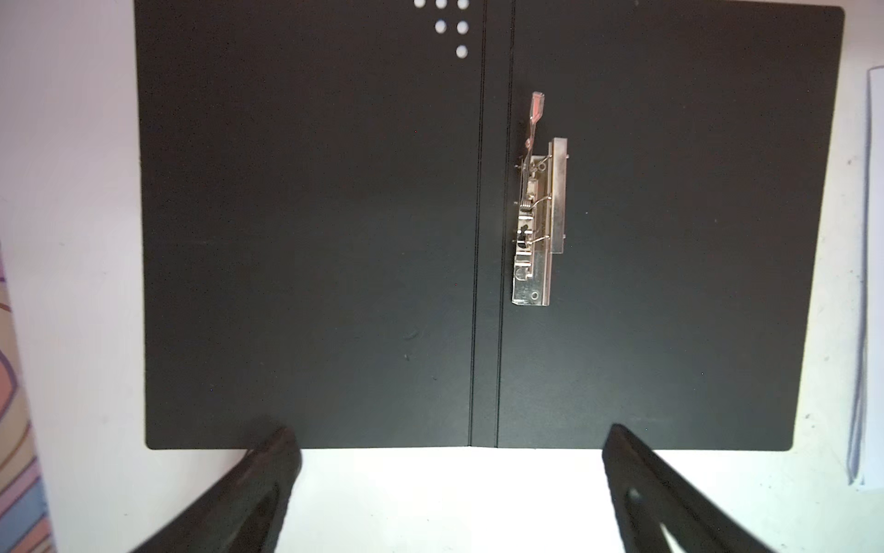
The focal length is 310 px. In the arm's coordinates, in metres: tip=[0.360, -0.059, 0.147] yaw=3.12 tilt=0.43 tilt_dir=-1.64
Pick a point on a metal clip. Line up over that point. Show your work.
Metal clip: at (541, 169)
Going straight down, the gripper lands at: (437, 338)
Offset right in the picture ≈ 0.075 m
Offset up in the picture ≈ 0.115 m
Picture right, in the arm's axes = (cos(yaw), sin(yaw)) = (cos(3.12), sin(3.12)) = (-1.000, 0.022)
Picture up, in the arm's axes = (-sin(yaw), cos(yaw)) = (-0.022, -1.000)
Move = offset right * picture right + offset up * picture up = 0.075 * (-1.000, 0.022) + 0.115 * (-0.022, -1.000) = (-0.078, -0.113) m
Goal = tip + move = (0.360, -0.059) + (-0.078, -0.113) = (0.282, -0.172) m
Length of the move = sqrt((-0.078)^2 + (-0.113)^2) = 0.137 m
Lined up to begin with (within 0.02 m)? 0.137 >= 0.02, so no
